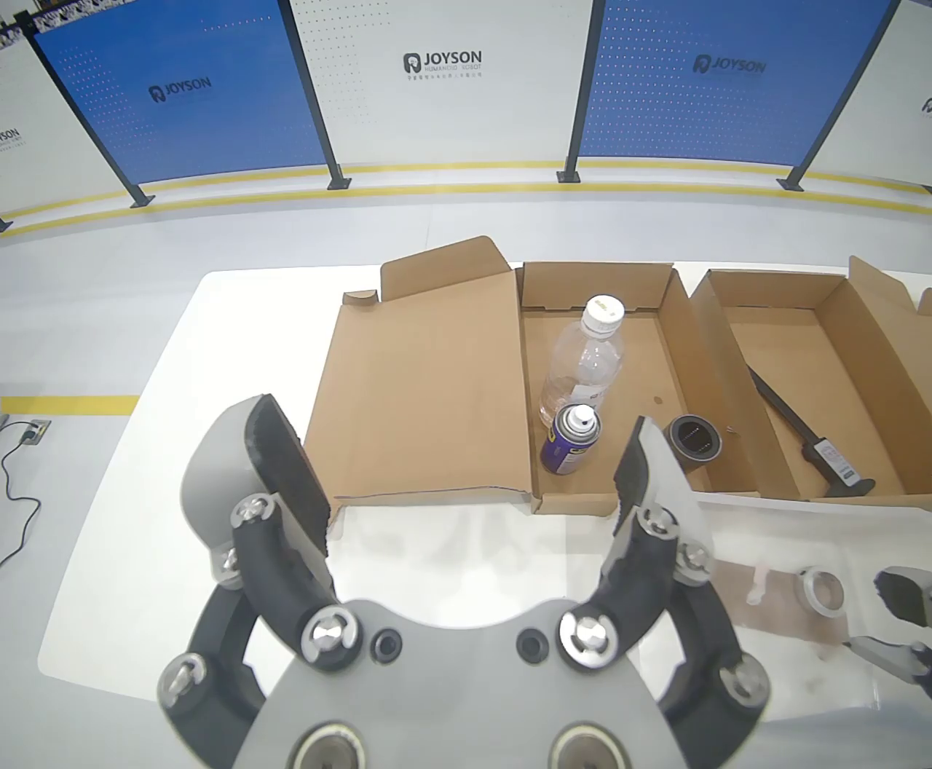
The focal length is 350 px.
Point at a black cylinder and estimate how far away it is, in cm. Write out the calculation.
Location: (695, 438)
Edge pixels: (682, 415), (706, 463)
Apparent size = √((706 - 682)² + (463 - 415)²) = 54 px
Actual size ≈ 5.1 cm
Depth = focal length · actual size / apparent size = 350 · 5.1 / 54 = 33.1 cm
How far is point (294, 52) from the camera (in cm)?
166.2
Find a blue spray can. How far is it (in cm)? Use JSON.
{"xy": [571, 438], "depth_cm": 31.5}
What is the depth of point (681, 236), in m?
1.847
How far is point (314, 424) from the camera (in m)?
0.436
